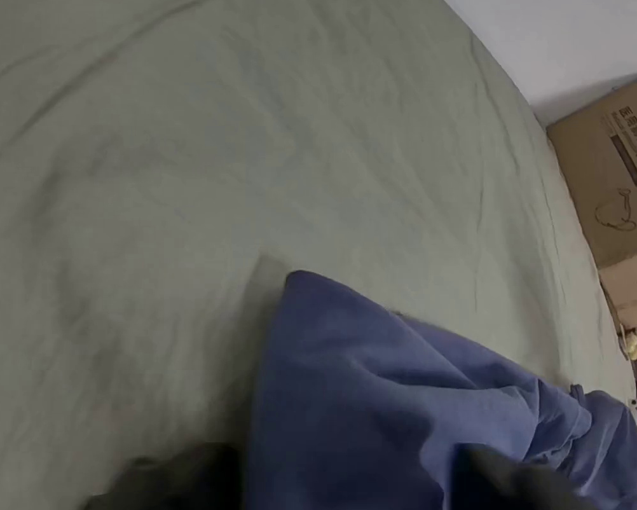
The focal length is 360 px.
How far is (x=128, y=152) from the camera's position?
0.379ft

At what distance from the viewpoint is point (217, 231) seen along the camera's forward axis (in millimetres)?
126

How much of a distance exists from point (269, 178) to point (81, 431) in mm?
118

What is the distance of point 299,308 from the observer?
0.12m

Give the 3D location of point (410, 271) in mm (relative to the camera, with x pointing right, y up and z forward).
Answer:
(50, -9, 190)

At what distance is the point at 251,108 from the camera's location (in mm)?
162

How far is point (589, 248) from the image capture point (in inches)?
29.32

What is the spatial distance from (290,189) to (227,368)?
0.08 meters

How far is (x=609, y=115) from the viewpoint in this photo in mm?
849

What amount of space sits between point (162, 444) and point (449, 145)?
0.31 metres

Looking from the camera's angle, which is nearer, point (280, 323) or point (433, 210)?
point (280, 323)

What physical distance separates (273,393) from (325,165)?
0.378ft

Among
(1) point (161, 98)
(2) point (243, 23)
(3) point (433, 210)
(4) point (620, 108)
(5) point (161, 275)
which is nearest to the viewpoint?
(5) point (161, 275)

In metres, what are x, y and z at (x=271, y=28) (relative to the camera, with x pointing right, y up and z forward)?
(-0.032, 0.143, 0.200)

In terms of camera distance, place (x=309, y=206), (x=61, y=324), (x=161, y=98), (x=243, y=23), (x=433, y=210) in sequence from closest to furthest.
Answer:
(x=61, y=324)
(x=161, y=98)
(x=309, y=206)
(x=243, y=23)
(x=433, y=210)

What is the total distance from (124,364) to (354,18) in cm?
33.3

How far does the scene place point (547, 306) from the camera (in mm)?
328

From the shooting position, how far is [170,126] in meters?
0.13

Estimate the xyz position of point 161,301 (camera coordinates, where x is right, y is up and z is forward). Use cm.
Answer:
(-4.8, -1.3, 10.4)

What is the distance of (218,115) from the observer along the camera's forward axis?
0.15m

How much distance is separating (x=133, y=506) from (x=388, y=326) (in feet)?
0.32

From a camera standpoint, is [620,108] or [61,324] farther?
[620,108]
